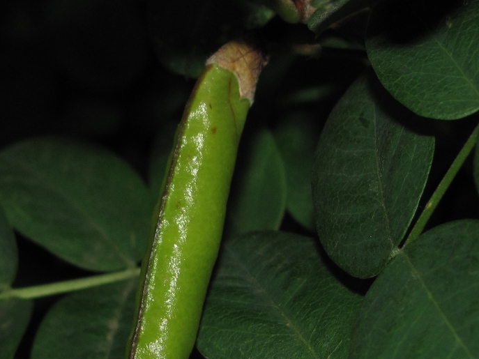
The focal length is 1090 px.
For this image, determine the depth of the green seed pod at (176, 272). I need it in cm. About 9.5 cm.
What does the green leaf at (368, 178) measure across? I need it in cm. Probably around 1.0 cm.
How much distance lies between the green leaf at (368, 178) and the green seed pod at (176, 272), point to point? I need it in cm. Somewhere around 1.9 cm.
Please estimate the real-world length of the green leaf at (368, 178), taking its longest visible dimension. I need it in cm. 1.7 cm end to end.
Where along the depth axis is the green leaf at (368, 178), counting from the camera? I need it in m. Close to 0.096 m.
